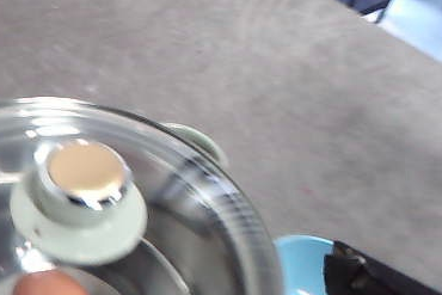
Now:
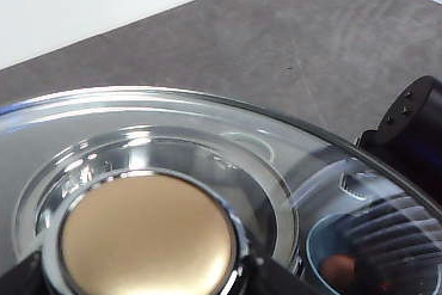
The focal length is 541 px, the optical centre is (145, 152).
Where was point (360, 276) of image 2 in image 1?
out of view
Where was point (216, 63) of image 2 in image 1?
[115, 35]
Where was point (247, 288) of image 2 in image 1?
on the gripper
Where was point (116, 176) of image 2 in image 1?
moved
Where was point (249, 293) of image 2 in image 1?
on the gripper
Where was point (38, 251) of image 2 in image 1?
moved
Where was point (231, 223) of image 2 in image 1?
moved
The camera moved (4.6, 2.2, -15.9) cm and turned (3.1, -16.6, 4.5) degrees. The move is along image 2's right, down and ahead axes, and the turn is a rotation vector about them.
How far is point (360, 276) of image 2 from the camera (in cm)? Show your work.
In image 1: out of view, so can't triangulate
Depth by eye ~ 19.4 cm
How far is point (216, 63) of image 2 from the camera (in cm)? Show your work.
In image 1: (115, 35)
Lens distortion: small
With the camera's turn undone = (115, 35) rotated by (-3.1, 16.6, -4.5) degrees = (265, 60)
Parallax in x = 265 - 216 = 49 px
Pixels from centre = 265 - 145 = 120 px
Depth = (focal length * move right - pixels from centre * move ahead) / parallax = (541 * 4.6 - 120 * (-15.9)) / 49 = (2488.6 - (-1908)) / 49 = 4396.6 / 49 = 89.7 cm
